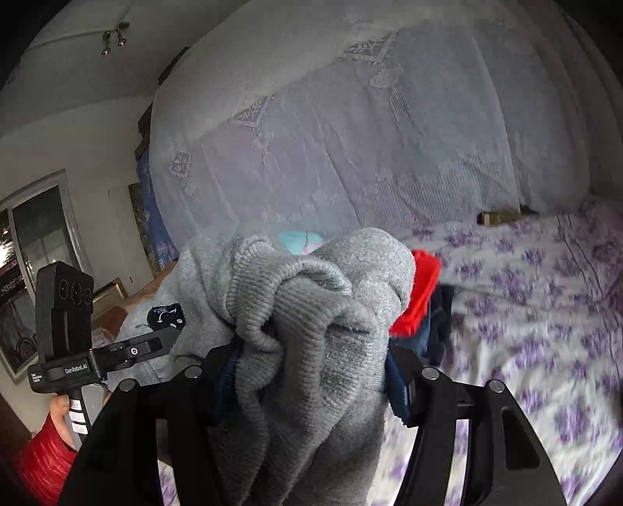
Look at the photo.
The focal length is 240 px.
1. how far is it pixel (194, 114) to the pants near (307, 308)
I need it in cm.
109.0
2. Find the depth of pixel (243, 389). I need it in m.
0.078
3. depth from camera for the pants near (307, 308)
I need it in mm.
75
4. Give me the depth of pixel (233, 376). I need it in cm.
8.1
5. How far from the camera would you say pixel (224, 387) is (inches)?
2.8
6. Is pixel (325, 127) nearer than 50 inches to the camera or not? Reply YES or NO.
YES
